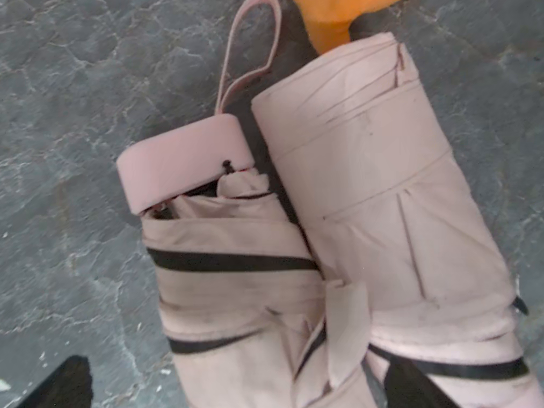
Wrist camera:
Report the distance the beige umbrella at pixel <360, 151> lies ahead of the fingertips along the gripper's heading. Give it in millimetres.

55mm

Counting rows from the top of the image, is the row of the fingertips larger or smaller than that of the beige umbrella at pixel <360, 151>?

Larger

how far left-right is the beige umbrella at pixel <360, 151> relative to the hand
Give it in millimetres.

Right by 36mm

